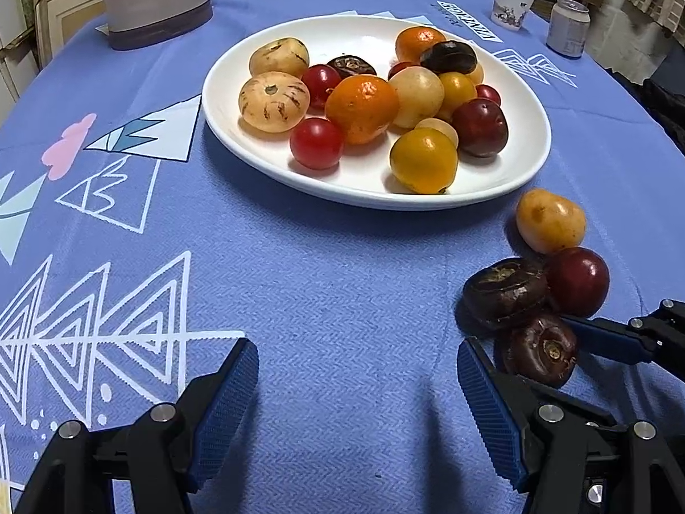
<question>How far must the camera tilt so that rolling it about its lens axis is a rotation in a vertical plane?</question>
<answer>Approx. 58 degrees.</answer>
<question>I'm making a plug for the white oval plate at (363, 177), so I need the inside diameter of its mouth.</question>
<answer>Approx. 24 centimetres.</answer>
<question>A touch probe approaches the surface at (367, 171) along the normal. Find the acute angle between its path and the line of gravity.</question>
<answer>Approx. 2 degrees.</answer>
